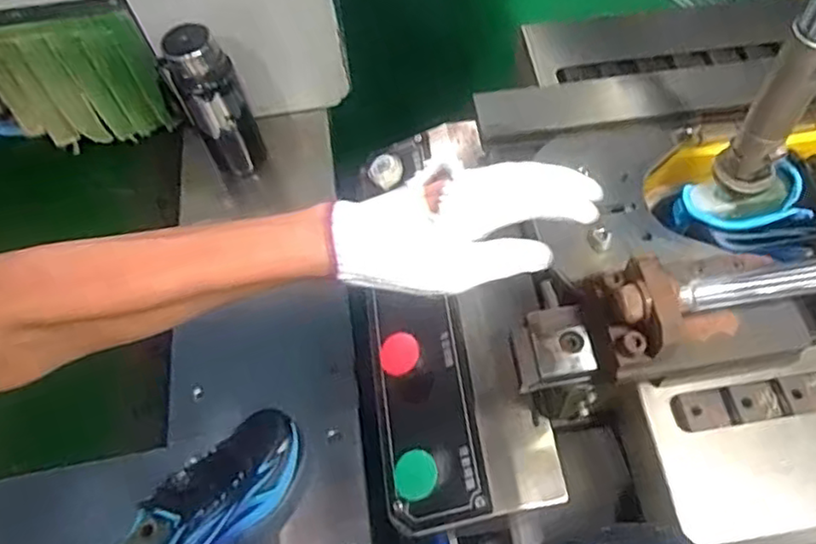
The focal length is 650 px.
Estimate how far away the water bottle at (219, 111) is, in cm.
95.6
